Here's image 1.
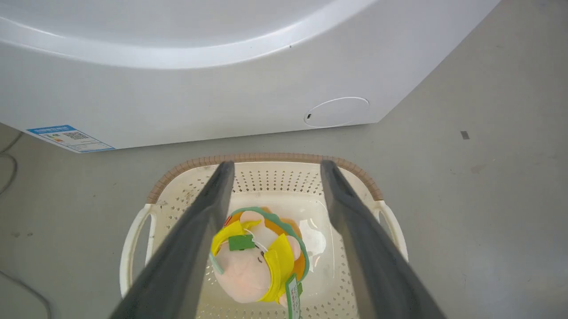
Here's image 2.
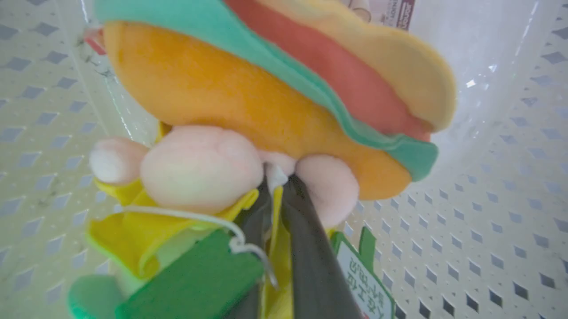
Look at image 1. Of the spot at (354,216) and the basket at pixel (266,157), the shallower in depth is the spot at (354,216).
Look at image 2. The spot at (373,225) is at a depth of 5.7 inches.
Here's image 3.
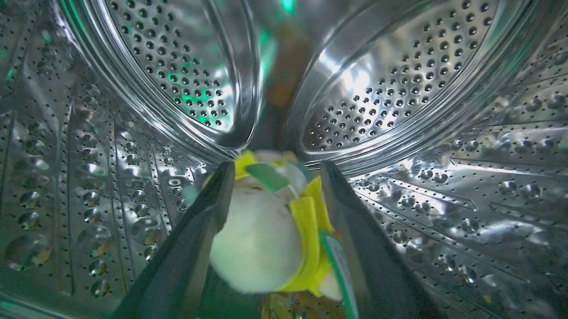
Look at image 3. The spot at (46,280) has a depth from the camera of 3.9 inches.
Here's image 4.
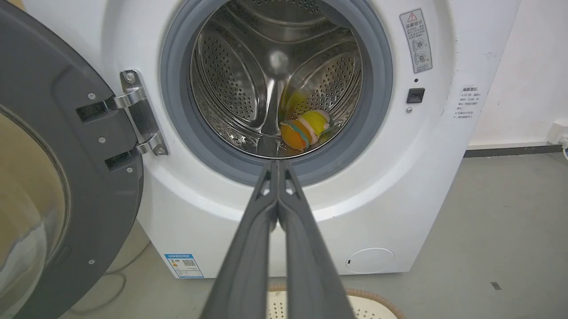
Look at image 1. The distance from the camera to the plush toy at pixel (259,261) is 9.9 inches.
